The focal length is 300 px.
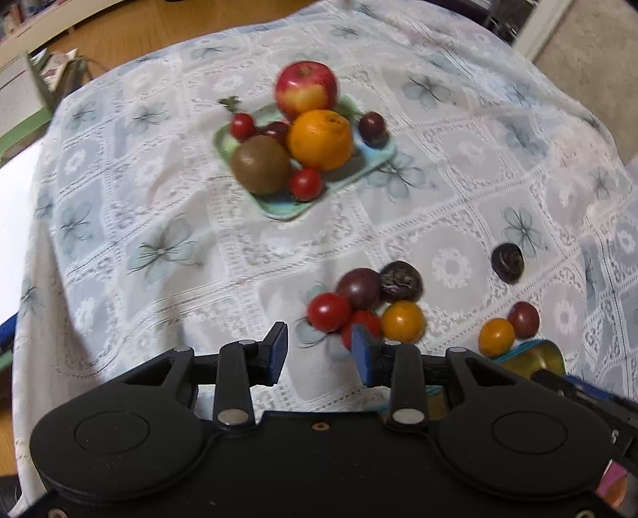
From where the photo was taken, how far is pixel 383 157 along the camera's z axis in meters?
0.33

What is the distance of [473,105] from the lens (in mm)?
368

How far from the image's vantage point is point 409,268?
264mm

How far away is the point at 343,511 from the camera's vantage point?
36mm

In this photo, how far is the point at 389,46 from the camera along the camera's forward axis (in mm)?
428

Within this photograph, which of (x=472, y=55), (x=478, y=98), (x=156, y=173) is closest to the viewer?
(x=156, y=173)

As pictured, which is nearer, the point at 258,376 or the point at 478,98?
the point at 258,376

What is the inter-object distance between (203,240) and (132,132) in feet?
0.77

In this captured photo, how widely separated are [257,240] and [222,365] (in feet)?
0.66

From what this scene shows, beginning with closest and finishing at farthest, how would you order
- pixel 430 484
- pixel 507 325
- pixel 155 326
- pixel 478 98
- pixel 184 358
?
pixel 430 484 → pixel 184 358 → pixel 155 326 → pixel 507 325 → pixel 478 98

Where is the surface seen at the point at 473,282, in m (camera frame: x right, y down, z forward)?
(0.155, 0.022, 0.279)

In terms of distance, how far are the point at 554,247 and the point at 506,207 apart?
0.10 m

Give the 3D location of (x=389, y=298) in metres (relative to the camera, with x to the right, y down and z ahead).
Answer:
(0.059, 0.033, 0.260)

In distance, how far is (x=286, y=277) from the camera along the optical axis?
0.858 ft

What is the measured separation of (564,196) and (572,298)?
0.15 metres

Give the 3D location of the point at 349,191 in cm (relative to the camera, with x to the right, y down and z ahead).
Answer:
(2.9, -7.5, 30.9)

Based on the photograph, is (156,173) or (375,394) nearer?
(375,394)

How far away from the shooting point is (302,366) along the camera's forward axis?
23.0 cm

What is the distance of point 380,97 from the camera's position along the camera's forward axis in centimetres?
36.7

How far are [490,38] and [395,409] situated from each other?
84.7cm

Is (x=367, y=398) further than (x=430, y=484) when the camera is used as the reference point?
Yes

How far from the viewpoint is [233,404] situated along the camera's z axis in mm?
66

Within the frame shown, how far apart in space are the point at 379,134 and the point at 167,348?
12.31 inches
